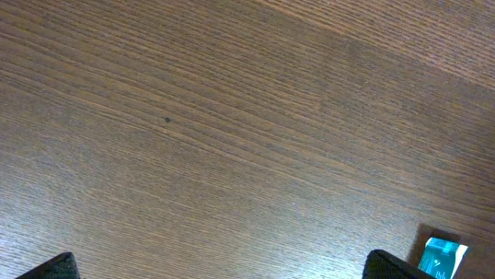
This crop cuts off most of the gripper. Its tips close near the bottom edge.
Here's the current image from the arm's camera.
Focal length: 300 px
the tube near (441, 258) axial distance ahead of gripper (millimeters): 104
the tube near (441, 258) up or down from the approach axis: down
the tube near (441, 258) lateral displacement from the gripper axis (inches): 6.6 to the right
